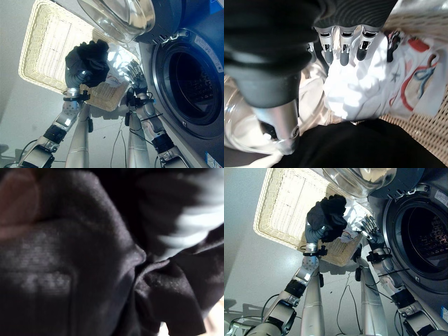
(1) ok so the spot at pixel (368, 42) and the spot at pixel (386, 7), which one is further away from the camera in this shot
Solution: The spot at pixel (368, 42)
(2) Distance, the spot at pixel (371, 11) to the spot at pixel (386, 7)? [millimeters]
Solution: 9 millimeters
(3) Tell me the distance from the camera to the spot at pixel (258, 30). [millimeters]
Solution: 38 millimeters
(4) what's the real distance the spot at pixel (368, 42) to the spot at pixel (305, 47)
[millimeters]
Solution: 93 millimeters
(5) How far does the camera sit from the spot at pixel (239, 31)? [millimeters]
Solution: 36 millimeters
